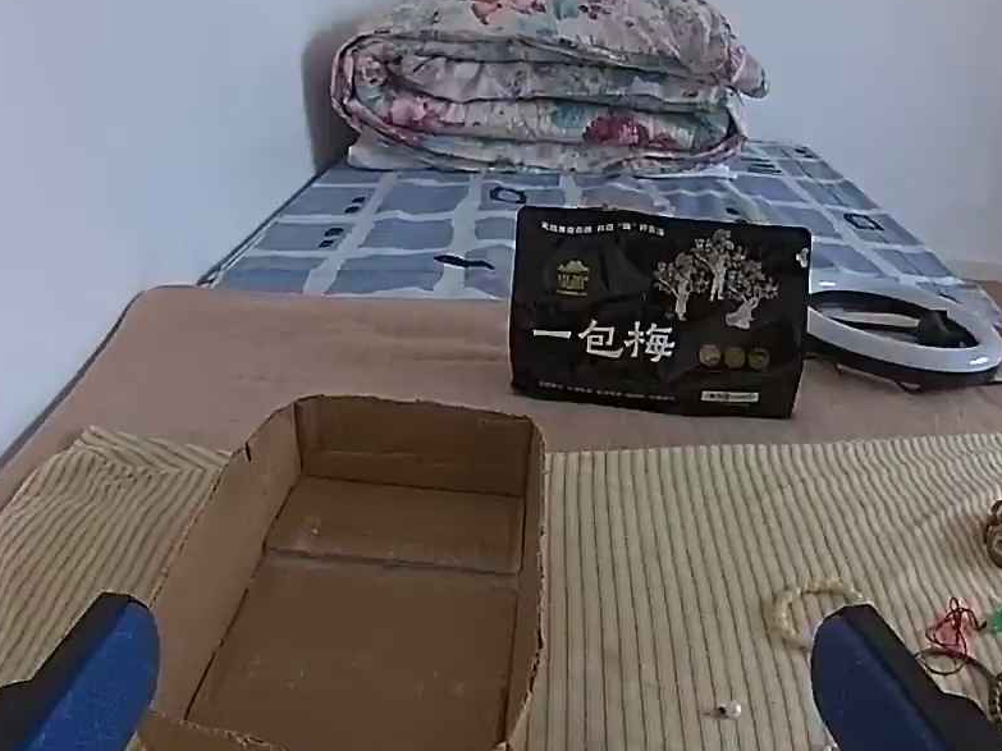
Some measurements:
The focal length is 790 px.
[request] How long would the black snack bag at (627, 310) be if I held it up to a ruler, in centimetres?
[reply] about 23.3 cm
[request] The black snack bag at (627, 310) less wide than 10 cm?
[reply] no
[request] Tell me how far into the scene the cardboard box at (349, 599) sits, measured from the camera. (Unit: centimetres)
[reply] about 42.3 cm
